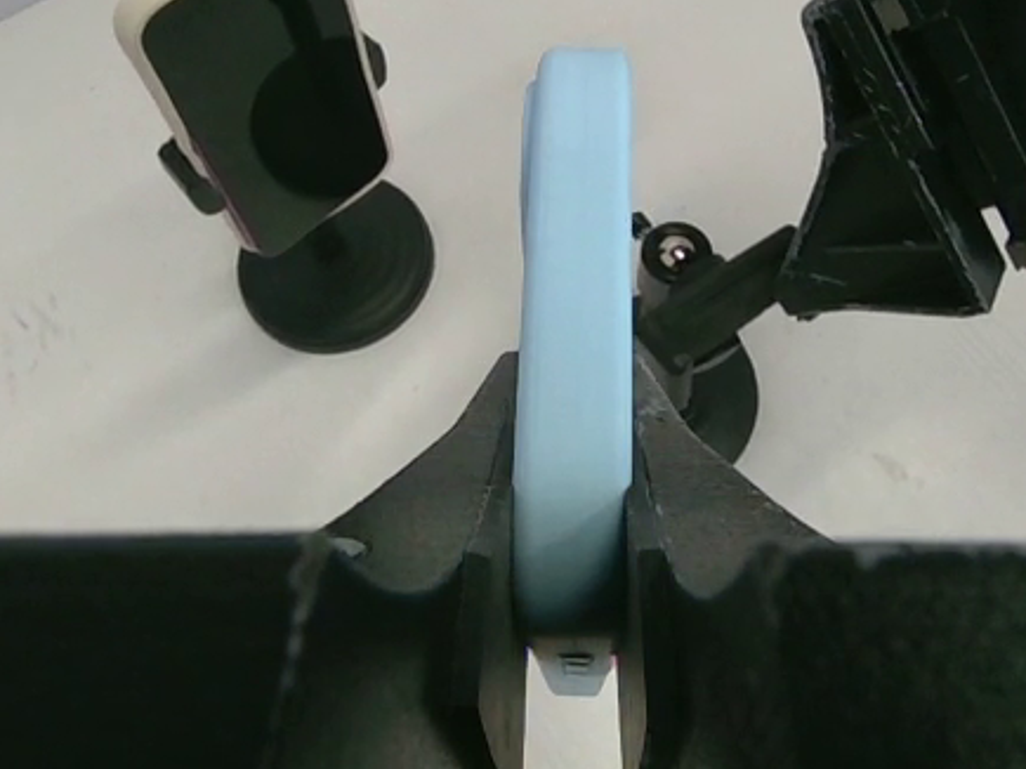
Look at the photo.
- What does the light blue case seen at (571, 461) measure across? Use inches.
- 0.5 in
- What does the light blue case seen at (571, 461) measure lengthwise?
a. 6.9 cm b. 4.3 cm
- a
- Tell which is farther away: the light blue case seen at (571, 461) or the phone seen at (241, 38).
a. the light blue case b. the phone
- b
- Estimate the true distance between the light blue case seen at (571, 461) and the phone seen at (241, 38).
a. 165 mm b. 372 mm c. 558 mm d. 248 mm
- d
